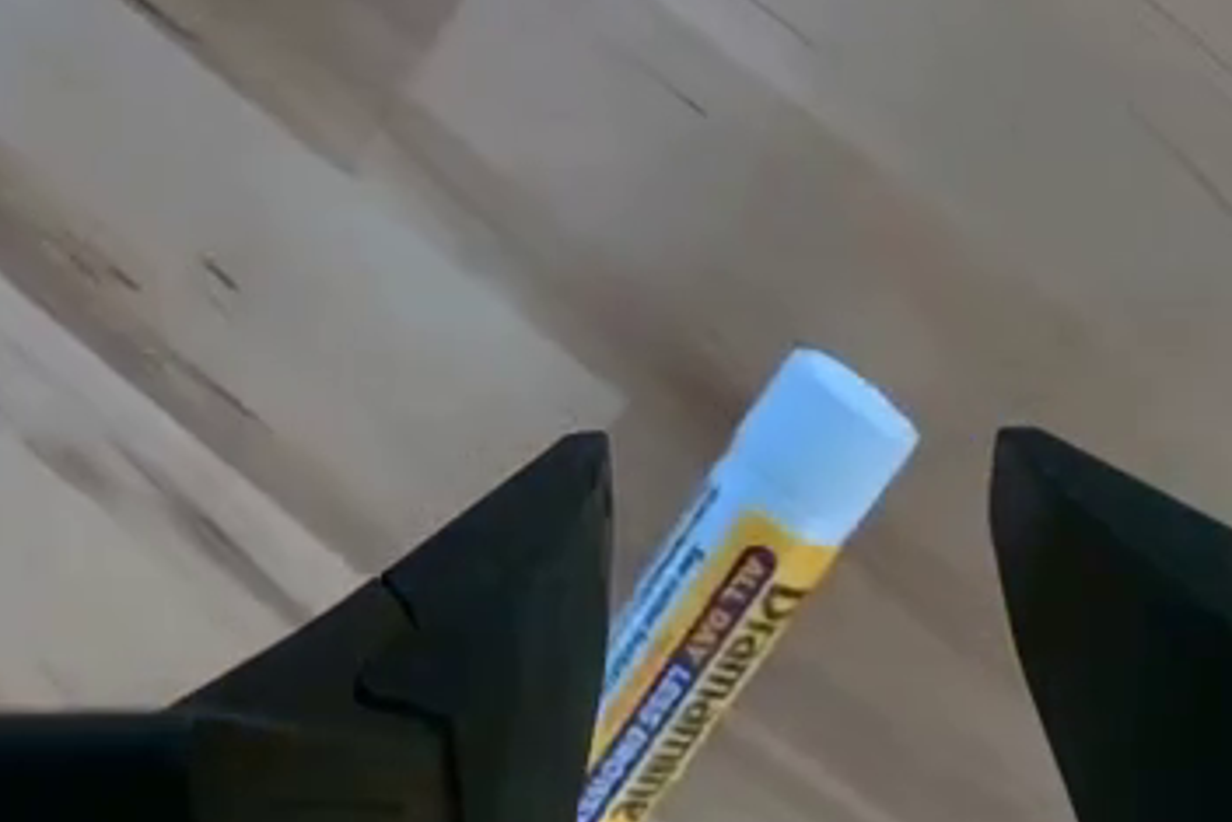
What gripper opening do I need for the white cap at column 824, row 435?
1.9 centimetres
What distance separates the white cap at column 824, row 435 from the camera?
13.5 centimetres
